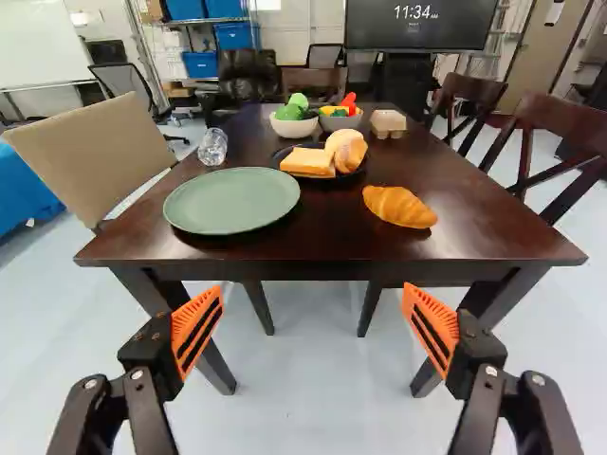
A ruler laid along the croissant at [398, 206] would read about 13 cm.
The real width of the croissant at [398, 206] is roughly 7 cm.
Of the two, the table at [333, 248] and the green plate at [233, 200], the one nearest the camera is the table.
